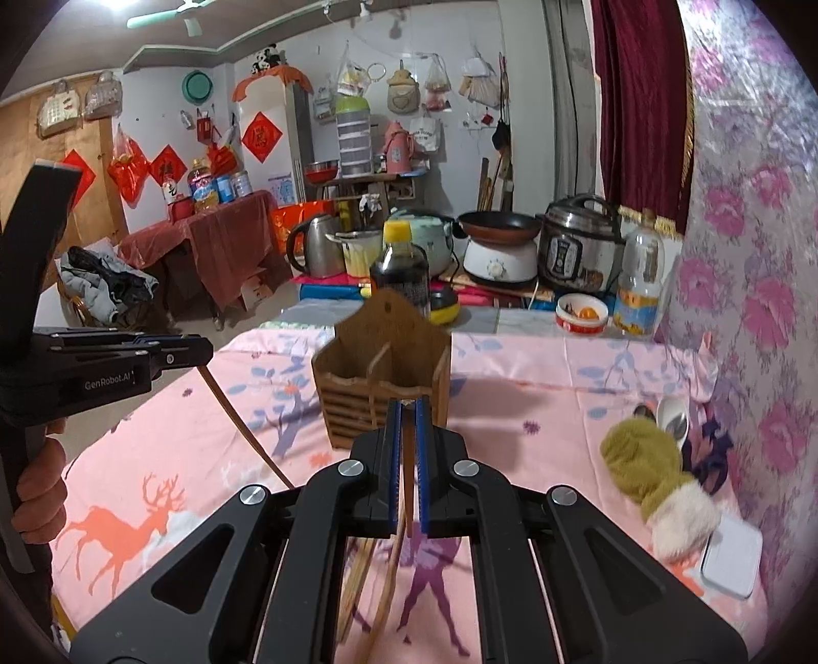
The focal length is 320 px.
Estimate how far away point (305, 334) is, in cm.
66.6
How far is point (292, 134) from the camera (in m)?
1.974
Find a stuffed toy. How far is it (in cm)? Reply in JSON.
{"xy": [640, 455], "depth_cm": 26.2}
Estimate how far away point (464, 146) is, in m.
2.047
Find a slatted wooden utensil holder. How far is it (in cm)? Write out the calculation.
Position in the image: (384, 353)
Edges: (315, 380), (451, 349)
Span in the image = √((451 − 315)² + (380 − 349)²) = 139 px
Physical span ≈ 15.6 cm
Depth = focal length × physical span ÷ span in the image = 320 × 15.6 ÷ 139 = 35.9 cm
